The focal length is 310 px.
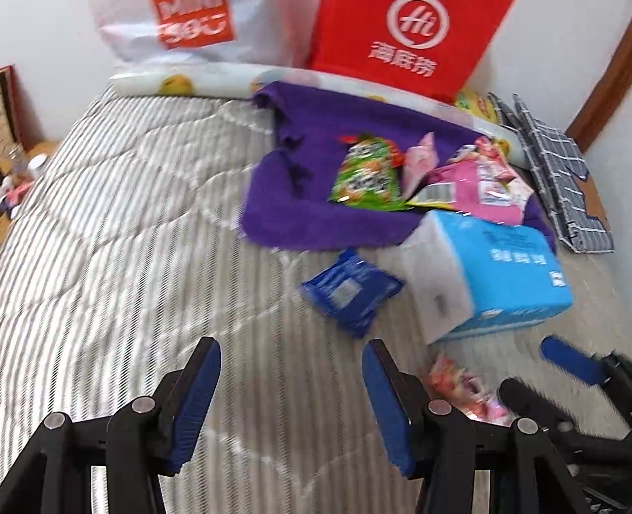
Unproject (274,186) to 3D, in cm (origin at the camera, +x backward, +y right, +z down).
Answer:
(-21.4, -2.8, -4.9)

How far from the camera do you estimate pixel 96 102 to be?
0.29 metres

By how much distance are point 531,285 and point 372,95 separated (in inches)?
11.42

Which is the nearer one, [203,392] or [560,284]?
[203,392]

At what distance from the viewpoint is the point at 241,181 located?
26.4 centimetres

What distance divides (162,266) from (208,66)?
0.25m

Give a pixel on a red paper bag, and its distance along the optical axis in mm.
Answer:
(408, 15), 308 mm

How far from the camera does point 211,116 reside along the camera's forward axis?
12.48 inches

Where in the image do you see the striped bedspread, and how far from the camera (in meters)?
(122, 245), 0.198 meters

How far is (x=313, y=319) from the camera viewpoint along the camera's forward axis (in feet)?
0.68

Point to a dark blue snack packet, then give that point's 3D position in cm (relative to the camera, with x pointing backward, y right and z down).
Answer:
(349, 288), at (-21.1, 2.3, 2.1)

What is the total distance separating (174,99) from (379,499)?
1.426ft

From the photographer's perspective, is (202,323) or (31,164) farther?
(31,164)

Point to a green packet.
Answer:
(367,173)

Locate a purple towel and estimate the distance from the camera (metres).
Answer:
(285, 209), 0.214 metres

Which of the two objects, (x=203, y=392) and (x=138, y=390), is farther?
(x=138, y=390)

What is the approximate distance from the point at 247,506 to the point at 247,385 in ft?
0.24

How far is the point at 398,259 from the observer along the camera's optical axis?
25.7 centimetres

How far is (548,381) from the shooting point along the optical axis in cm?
22.7

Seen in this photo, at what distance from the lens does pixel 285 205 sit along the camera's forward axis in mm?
212

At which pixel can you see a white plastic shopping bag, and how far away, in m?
(183, 5), 0.245 m

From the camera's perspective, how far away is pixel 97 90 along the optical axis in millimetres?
413

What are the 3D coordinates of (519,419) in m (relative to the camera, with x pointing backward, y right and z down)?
(-0.067, 0.060, 0.046)
